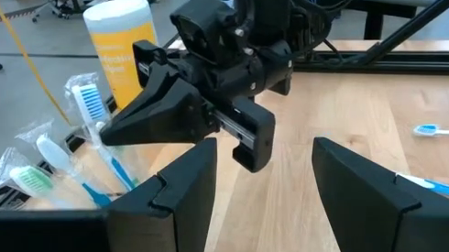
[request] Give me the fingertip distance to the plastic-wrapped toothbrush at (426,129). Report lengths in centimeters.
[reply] 44.9
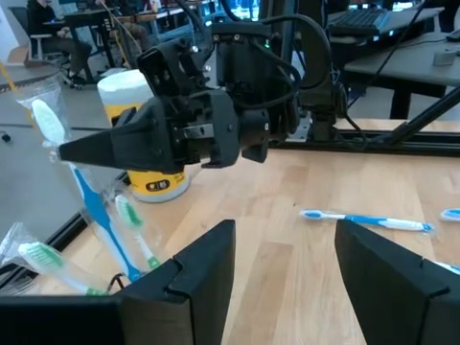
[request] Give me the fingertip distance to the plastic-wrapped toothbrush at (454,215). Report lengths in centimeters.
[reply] 44.9
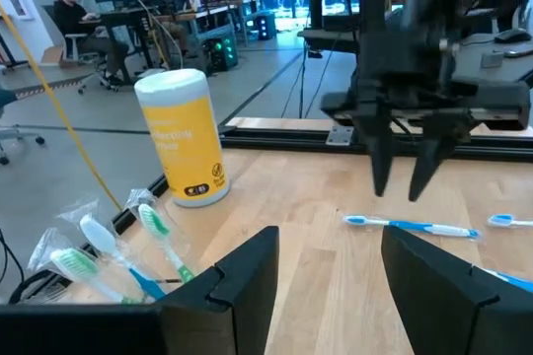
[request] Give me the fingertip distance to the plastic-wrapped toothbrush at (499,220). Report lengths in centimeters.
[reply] 44.9
